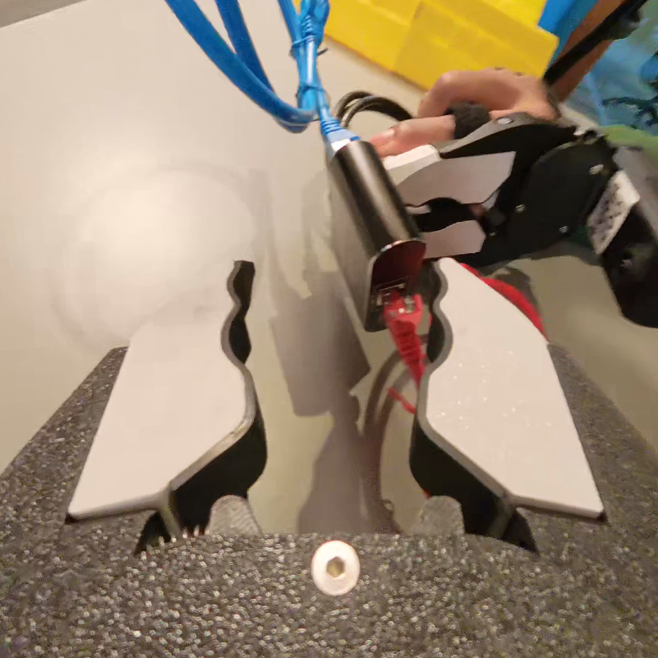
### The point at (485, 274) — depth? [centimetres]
About 30.6cm.

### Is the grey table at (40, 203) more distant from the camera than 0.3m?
No.

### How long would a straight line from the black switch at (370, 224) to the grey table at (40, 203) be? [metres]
About 0.182m.

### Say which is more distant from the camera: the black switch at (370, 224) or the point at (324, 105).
The point at (324, 105).

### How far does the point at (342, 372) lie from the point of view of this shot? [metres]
About 0.218m.

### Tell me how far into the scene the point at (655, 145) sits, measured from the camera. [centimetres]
About 34.6cm.

